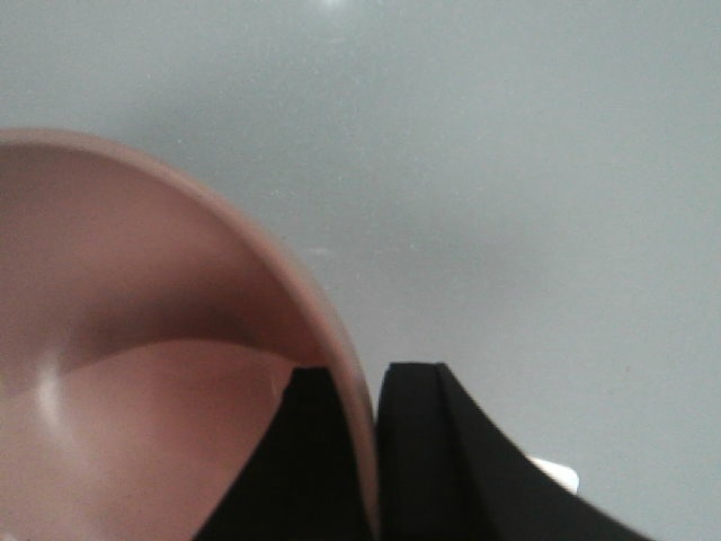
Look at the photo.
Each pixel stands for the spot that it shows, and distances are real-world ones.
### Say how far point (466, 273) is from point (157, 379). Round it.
0.13m

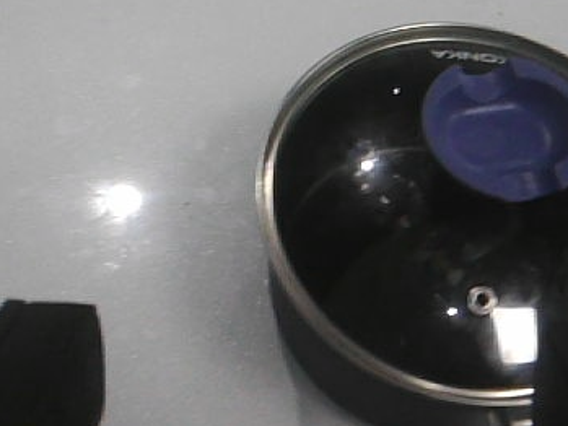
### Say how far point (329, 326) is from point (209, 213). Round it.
0.14m

